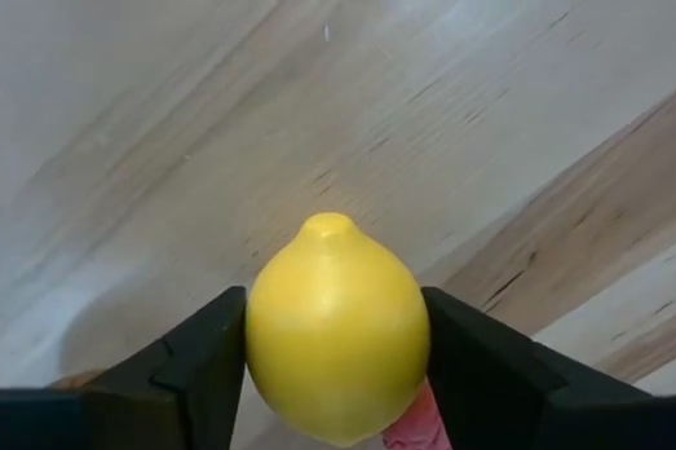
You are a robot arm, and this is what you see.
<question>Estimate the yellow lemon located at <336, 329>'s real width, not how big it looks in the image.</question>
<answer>roughly 44 mm</answer>
